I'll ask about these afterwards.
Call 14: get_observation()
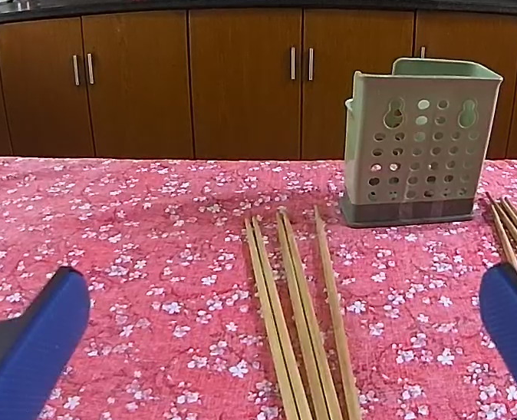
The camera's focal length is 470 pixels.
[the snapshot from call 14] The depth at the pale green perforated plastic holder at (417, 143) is 384 millimetres.
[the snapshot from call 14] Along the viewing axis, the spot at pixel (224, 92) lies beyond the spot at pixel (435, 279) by 1200 millimetres.
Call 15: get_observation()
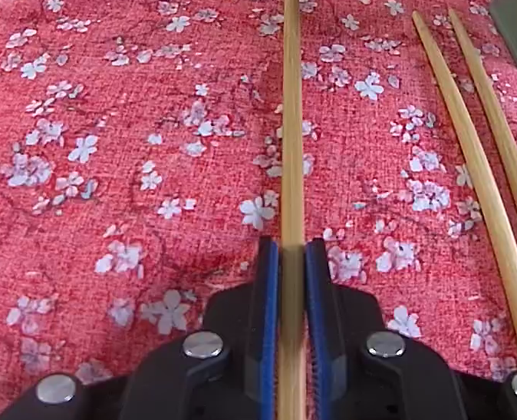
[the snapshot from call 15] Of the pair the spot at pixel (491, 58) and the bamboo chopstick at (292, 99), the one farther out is the spot at pixel (491, 58).
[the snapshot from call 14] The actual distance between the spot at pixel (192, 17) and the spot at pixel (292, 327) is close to 1330 millimetres.
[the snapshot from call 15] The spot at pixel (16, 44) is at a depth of 167 millimetres.
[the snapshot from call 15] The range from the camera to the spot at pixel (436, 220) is 140 millimetres.
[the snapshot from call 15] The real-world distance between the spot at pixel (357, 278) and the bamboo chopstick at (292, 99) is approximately 65 millimetres.
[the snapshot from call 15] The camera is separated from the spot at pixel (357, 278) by 130 millimetres.
